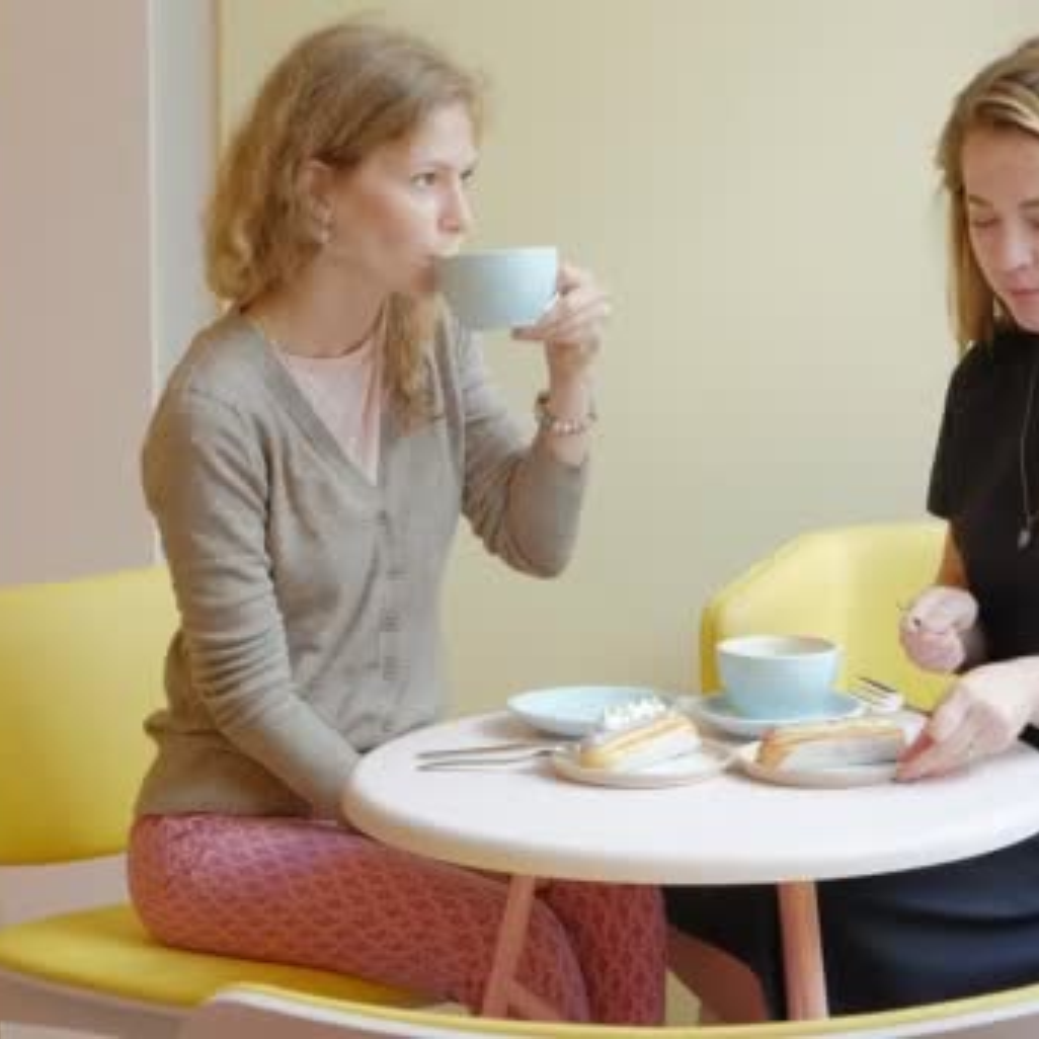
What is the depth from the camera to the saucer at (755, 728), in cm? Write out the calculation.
Opposite edges: (686, 713), (866, 708)
True size parallel to the image plane: about 16.1 cm
Size in the image = sqrt((866 - 686)^2 + (713 - 708)^2) = 180 px
Focal length: about 4350 px
Distance = focal length * true size / size in the image = 4350 * 16.1 / 180 = 389.1 cm
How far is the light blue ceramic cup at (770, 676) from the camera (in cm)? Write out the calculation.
Opposite edges: (718, 676), (838, 676)
True size parallel to the image plane: about 10.6 cm
Size in the image = 838 - 718 = 120 px
Distance = focal length * true size / size in the image = 4350 * 10.6 / 120 = 384.2 cm
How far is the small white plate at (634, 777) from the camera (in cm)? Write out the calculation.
Opposite edges: (550, 769), (733, 760)
True size parallel to the image plane: about 15.5 cm
Size in the image = sqrt((733 - 550)^2 + (769 - 760)^2) = 183 px
Distance = focal length * true size / size in the image = 4350 * 15.5 / 183 = 368.4 cm
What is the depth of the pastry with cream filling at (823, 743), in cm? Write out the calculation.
Opposite edges: (758, 747), (909, 738)
True size parallel to the image plane: about 13.0 cm
Size in the image = sqrt((909 - 758)^2 + (747 - 738)^2) = 151 px
Distance = focal length * true size / size in the image = 4350 * 13.0 / 151 = 374.5 cm
